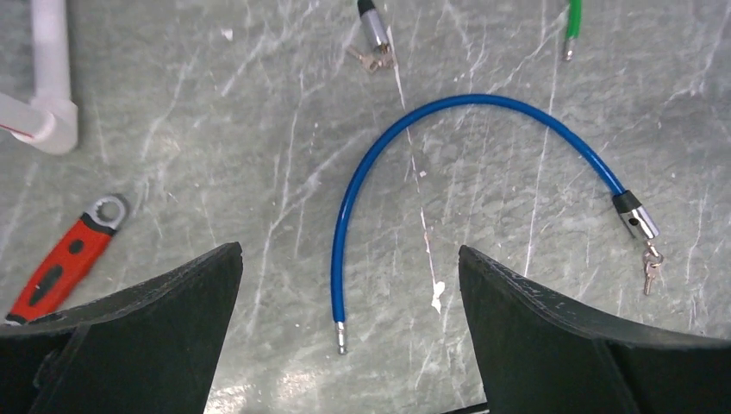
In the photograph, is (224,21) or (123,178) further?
(224,21)

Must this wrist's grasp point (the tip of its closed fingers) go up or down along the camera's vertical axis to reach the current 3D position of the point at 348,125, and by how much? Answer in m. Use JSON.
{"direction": "up", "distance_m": 0.109}

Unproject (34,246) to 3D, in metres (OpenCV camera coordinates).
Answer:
(-0.309, 0.035, 0.344)

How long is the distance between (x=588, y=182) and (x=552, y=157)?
5.5 cm

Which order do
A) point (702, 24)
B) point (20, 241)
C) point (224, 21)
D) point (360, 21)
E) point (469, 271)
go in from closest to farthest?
point (469, 271)
point (20, 241)
point (224, 21)
point (360, 21)
point (702, 24)

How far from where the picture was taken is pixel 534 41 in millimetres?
460

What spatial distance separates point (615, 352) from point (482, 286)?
6.2 cm

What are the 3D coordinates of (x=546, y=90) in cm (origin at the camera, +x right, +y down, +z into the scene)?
(22.4, -14.6, 45.5)

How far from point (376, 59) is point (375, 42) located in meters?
0.019

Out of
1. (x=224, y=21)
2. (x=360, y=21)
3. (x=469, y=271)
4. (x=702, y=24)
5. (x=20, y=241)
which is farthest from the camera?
(x=702, y=24)

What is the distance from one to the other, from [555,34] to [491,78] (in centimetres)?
11.2

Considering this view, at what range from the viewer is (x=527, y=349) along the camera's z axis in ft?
0.284

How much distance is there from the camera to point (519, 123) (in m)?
0.443

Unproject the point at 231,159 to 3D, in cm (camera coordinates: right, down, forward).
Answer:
(-13.7, -5.1, 38.3)

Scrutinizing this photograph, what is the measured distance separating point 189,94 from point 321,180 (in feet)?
0.534

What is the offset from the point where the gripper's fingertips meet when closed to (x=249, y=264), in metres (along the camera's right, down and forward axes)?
(-0.110, 0.038, 0.225)

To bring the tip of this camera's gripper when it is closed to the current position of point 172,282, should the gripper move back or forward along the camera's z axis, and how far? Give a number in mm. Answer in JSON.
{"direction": "back", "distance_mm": 48}

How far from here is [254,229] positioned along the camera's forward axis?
37.9cm

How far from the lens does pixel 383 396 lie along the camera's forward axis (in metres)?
0.381

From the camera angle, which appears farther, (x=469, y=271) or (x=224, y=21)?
(x=224, y=21)

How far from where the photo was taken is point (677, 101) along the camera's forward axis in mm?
486

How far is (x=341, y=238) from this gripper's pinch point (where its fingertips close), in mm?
235

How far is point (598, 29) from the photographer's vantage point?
0.479 m

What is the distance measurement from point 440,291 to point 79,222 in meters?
0.360

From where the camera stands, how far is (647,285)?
1.456ft

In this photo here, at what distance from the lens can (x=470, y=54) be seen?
443mm

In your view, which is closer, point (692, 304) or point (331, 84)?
point (331, 84)
